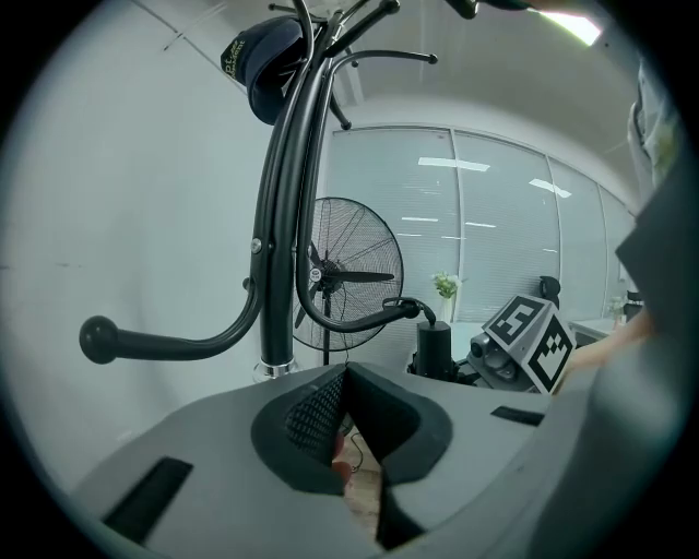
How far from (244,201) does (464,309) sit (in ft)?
5.638

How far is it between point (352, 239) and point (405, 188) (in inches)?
31.40

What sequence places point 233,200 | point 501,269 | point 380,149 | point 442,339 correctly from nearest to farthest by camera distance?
1. point 442,339
2. point 233,200
3. point 501,269
4. point 380,149

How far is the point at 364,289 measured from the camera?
798mm

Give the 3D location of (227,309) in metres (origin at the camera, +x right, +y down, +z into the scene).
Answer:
(-0.712, 0.177, 0.825)

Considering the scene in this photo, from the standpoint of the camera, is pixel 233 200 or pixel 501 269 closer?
pixel 233 200

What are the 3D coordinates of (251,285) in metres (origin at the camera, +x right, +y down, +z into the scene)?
(-0.080, 0.005, 0.123)

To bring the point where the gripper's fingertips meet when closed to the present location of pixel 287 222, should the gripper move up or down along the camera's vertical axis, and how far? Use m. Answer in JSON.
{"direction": "up", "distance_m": 0.103}

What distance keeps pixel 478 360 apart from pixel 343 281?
2.259 ft

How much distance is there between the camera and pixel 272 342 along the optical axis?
140 millimetres

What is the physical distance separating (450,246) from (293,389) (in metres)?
1.358

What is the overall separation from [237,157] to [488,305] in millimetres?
2024

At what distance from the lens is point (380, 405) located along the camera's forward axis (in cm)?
6.8

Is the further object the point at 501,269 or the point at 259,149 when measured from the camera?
the point at 501,269

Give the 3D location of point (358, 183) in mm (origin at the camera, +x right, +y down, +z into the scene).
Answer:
(74, -807, 1279)

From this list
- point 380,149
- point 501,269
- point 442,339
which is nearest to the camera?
point 442,339

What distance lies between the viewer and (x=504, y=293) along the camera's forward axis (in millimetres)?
1033

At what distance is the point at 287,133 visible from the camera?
4.78 inches

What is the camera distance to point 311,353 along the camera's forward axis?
1.335 metres

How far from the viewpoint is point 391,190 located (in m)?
1.219

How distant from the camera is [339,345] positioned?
2.775 ft

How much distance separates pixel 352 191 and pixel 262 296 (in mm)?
1393

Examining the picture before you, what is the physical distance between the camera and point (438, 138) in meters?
1.100

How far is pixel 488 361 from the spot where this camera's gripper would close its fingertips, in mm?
150

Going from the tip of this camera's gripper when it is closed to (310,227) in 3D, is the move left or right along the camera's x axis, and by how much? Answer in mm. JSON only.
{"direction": "left", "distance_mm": 44}

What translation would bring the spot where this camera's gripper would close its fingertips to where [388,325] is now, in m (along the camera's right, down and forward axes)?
(0.287, 0.309, 1.122)

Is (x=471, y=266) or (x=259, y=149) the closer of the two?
(x=259, y=149)
